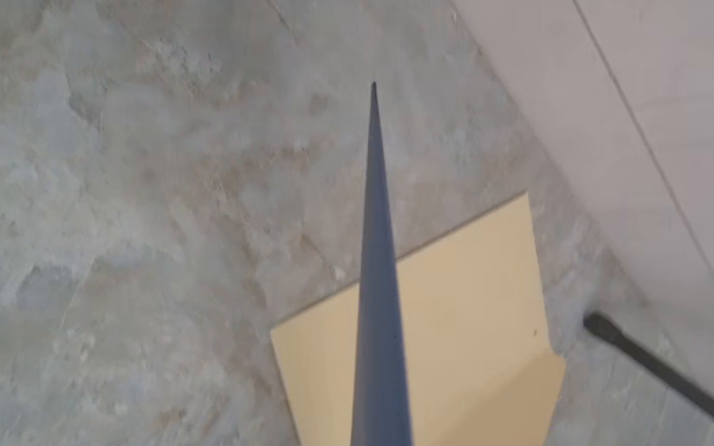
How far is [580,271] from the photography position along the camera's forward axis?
0.463 metres

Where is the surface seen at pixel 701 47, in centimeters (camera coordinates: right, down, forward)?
(19.3, -9.1, 34.1)

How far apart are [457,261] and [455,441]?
10.4 centimetres

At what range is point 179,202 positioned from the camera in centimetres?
25.7

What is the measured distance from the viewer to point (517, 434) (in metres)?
0.410

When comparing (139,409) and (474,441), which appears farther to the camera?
(474,441)

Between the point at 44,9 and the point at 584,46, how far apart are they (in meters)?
0.295

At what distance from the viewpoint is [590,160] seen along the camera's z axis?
44.1 cm

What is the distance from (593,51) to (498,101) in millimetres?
63

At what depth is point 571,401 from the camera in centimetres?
45.9

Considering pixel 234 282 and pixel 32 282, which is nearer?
pixel 32 282

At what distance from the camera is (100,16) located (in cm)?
23.7

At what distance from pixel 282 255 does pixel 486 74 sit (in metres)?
0.184

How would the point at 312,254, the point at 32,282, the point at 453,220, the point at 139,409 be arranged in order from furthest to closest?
1. the point at 453,220
2. the point at 312,254
3. the point at 139,409
4. the point at 32,282

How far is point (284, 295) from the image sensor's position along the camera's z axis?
0.290m

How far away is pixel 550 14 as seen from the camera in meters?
0.370

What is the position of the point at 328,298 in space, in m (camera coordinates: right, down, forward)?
(-0.014, 0.037, 0.305)
